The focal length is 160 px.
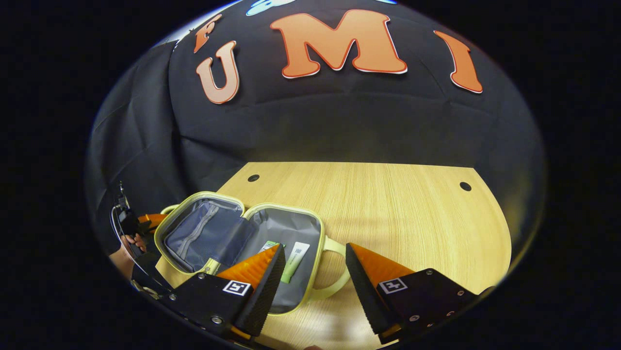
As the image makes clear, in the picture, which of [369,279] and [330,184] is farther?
[330,184]

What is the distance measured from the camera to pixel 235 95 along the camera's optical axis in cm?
45.7

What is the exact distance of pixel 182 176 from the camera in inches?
27.88

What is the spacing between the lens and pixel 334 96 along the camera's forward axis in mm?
396

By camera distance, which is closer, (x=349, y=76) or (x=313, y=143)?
(x=349, y=76)

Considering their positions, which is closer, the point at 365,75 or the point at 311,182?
the point at 365,75

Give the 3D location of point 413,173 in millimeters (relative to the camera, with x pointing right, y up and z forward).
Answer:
(374, 26, 488)

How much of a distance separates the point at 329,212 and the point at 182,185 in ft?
2.915

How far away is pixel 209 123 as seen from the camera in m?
0.578

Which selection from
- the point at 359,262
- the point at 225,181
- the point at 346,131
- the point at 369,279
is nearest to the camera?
the point at 369,279

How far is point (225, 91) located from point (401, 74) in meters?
0.616

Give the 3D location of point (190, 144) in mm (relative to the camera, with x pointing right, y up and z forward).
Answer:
(-694, 229, 665)

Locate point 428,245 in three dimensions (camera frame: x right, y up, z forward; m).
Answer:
(0.277, -0.178, 0.263)

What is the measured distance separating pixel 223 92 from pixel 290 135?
14.13 inches

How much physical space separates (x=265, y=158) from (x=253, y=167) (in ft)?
0.288

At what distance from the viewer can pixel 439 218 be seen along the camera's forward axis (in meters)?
0.312

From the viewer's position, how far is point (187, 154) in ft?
2.247

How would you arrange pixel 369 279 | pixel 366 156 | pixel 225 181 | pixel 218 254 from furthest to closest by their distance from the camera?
pixel 225 181 > pixel 366 156 > pixel 218 254 > pixel 369 279

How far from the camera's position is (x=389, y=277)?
0.248ft

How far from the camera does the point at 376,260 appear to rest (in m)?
0.104

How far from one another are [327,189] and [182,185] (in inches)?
34.05

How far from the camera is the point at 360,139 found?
494 millimetres

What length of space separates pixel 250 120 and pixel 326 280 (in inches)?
24.62
